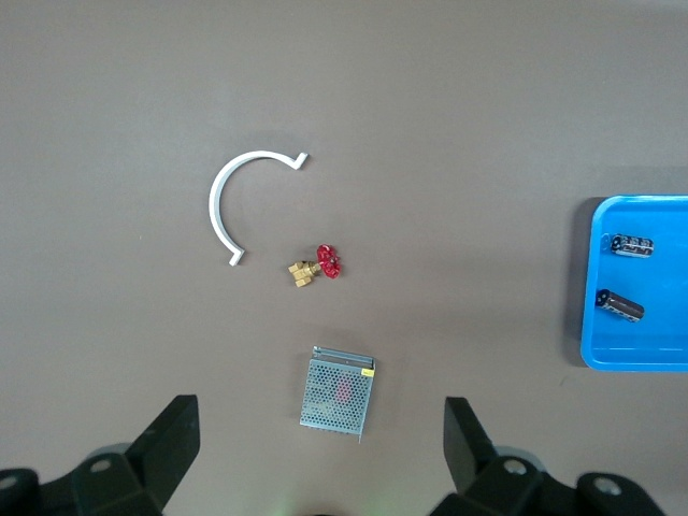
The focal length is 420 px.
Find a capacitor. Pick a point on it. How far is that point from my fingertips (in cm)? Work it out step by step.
Where the fingertips would meet: at (321, 420), depth: about 16.4 cm
Capacitor: at (620, 306), depth: about 61.0 cm
Ahead = object depth - fingertip depth = 61.0 - 16.4 = 44.6 cm
Right of the fingertips: about 41.4 cm
Down from the fingertips: about 0.3 cm
Straight-line distance = sqrt(ahead^2 + right^2 + down^2) = sqrt(44.6^2 + 41.4^2 + 0.3^2) = 60.9 cm
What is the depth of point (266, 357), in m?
0.67
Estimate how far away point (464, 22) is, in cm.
58.7
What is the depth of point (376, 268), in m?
0.64
